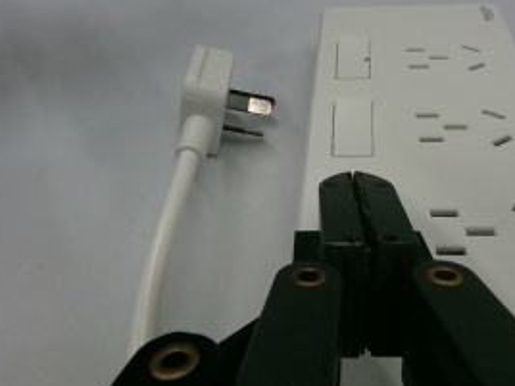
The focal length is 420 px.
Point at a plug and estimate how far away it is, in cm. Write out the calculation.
Position in the image: (208, 96)
Edges: (181, 98), (273, 106)
Span in pixels = √((273 − 181)² + (106 − 98)²) = 92 px
Actual span ≈ 3.7 cm
Depth = focal length × actual span ÷ span in pixels = 420 × 3.7 ÷ 92 = 16.9 cm
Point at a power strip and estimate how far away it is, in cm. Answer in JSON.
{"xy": [431, 120], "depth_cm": 14.8}
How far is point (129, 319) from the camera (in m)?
0.13
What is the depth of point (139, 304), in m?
0.11
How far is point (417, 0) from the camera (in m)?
0.26
